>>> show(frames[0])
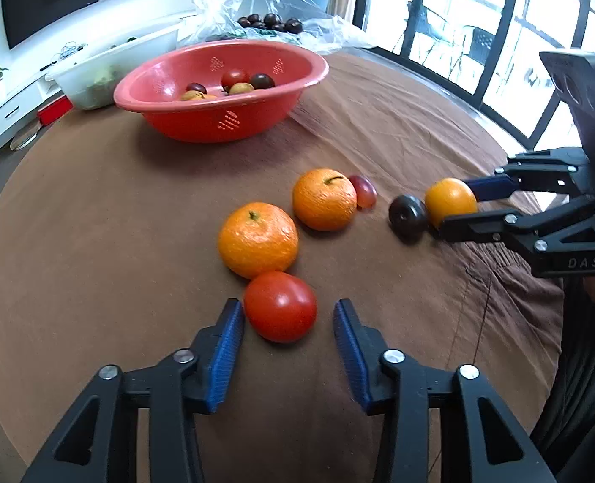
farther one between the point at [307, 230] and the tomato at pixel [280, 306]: point at [307, 230]
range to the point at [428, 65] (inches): 69
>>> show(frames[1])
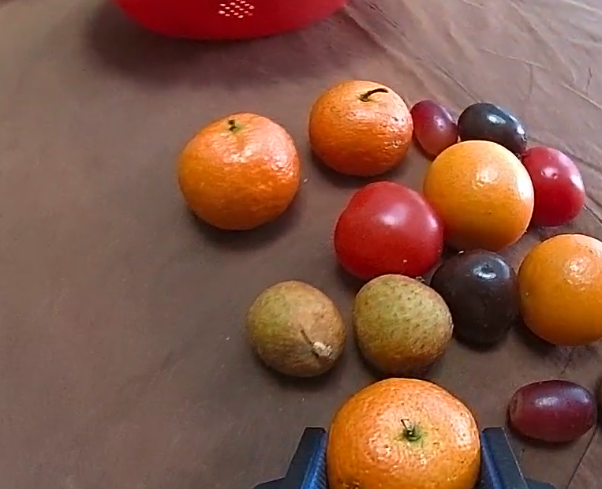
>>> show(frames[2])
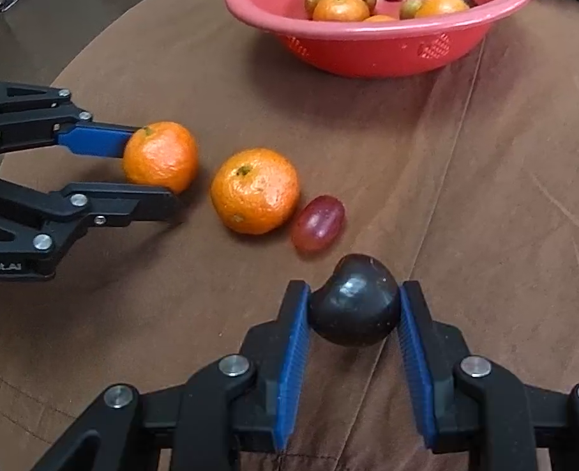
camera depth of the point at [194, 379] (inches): 3
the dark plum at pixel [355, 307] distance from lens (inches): 4
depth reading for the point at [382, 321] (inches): 4
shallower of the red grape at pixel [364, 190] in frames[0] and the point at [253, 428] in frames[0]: point at [253, 428] in frames[0]
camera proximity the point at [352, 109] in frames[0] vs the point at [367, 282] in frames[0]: point at [367, 282] in frames[0]
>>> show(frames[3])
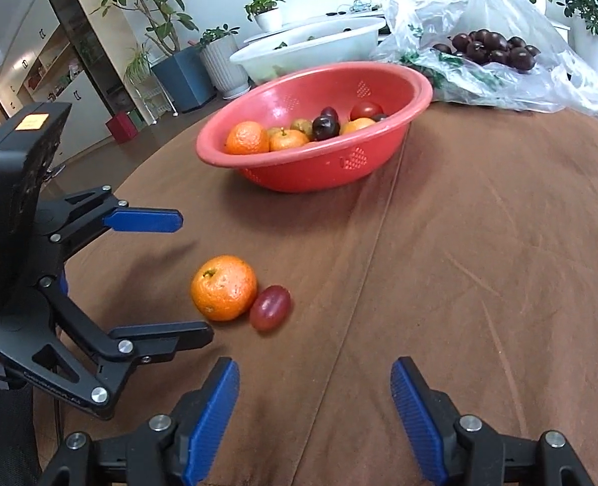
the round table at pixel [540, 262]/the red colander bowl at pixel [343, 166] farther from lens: red colander bowl
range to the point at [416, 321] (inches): 6
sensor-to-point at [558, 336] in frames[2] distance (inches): 5
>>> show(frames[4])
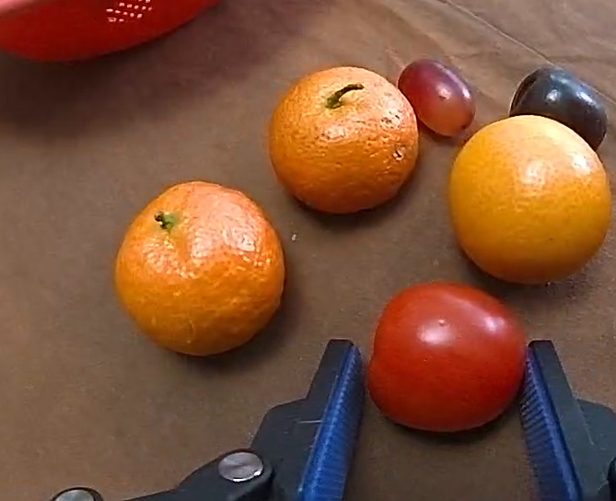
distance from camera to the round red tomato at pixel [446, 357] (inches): 4
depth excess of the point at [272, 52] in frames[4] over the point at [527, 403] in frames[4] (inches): 3
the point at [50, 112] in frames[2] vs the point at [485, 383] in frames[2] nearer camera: point at [485, 383] in frames[2]
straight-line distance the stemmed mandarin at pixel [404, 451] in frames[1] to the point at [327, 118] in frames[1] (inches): 5
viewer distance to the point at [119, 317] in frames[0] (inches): 5
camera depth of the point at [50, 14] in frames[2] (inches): 86
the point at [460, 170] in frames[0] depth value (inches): 9
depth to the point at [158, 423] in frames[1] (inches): 5
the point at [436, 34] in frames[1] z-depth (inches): 10
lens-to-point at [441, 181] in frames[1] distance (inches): 6
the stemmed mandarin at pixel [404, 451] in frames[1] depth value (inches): 4
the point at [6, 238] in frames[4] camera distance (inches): 7
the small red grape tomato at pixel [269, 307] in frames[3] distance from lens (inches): 6
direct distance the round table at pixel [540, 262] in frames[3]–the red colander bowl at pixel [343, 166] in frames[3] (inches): 5
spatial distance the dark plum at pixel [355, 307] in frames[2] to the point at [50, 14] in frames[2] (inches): 126
